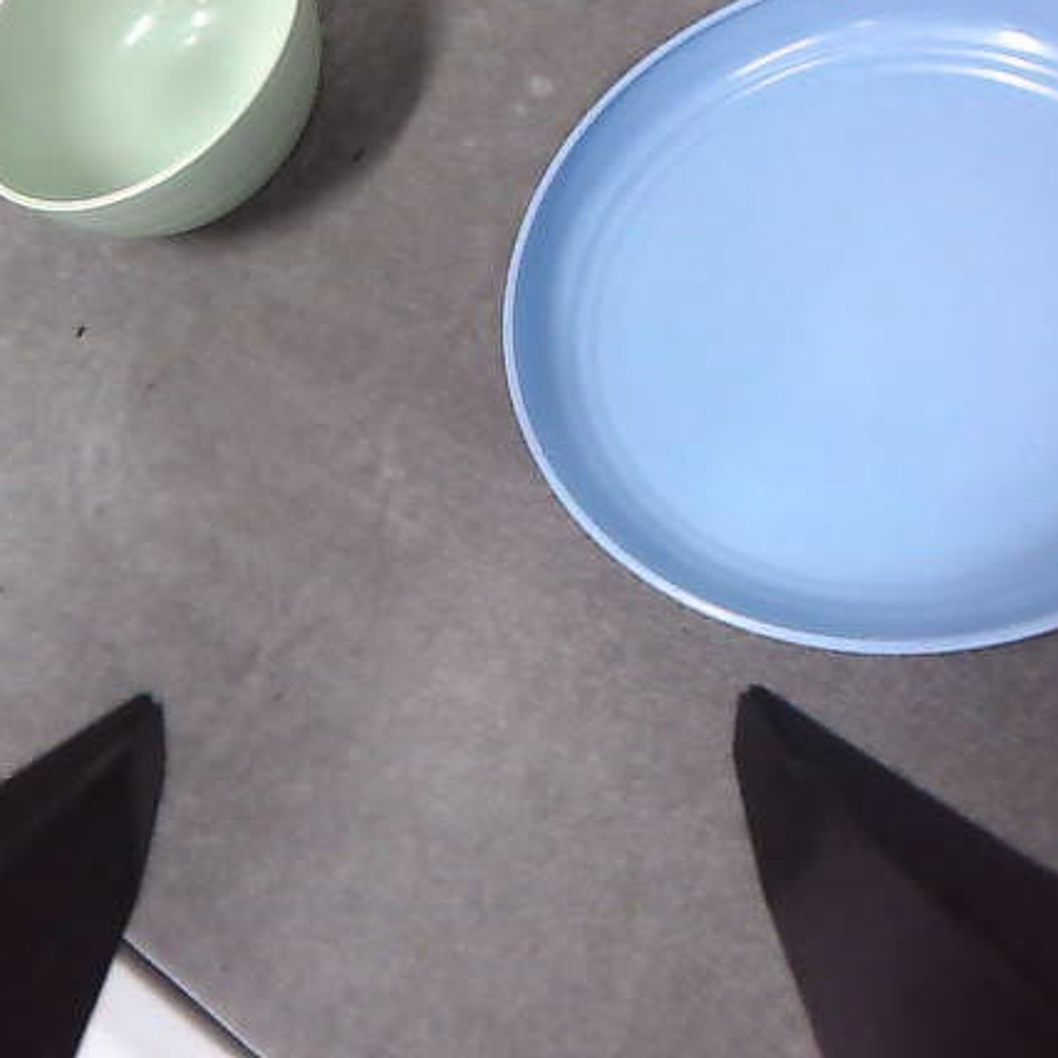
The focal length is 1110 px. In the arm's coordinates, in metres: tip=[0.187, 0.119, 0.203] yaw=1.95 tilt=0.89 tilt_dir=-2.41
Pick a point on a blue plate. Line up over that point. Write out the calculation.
Blue plate: at (875, 303)
Spot straight below the gripper: (734, 879)
Offset right in the picture ≈ 0.056 m
Offset up in the picture ≈ 0.149 m
Picture right, in the arm's axes = (cos(yaw), sin(yaw)) = (cos(1.95), sin(1.95)) = (-0.370, 0.929)
Picture up, in the arm's axes = (-sin(yaw), cos(yaw)) = (-0.929, -0.370)
Move = offset right * picture right + offset up * picture up = 0.056 * (-0.370, 0.929) + 0.149 * (-0.929, -0.370) = (-0.159, -0.003) m
New position = tip + move = (0.187, 0.119) + (-0.159, -0.003) = (0.028, 0.116) m
Distance to move = sqrt((-0.159)^2 + (-0.003)^2) = 0.159 m
Lined up to begin with (within 0.02 m)? 0.159 >= 0.02, so no
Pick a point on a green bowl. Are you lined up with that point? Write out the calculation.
Green bowl: at (144, 55)
Spot straight below the gripper: (734, 879)
Offset right in the picture ≈ -0.193 m
Offset up in the picture ≈ 0.309 m
Picture right, in the arm's axes = (cos(yaw), sin(yaw)) = (cos(1.95), sin(1.95)) = (-0.370, 0.929)
Picture up, in the arm's axes = (-sin(yaw), cos(yaw)) = (-0.929, -0.370)
Move = offset right * picture right + offset up * picture up = -0.193 * (-0.370, 0.929) + 0.309 * (-0.929, -0.370) = (-0.216, -0.294) m
New position = tip + move = (0.187, 0.119) + (-0.216, -0.294) = (-0.029, -0.175) m
Distance to move = sqrt((-0.216)^2 + (-0.294)^2) = 0.365 m
Lined up (within 0.02 m)? 0.365 >= 0.02, so no
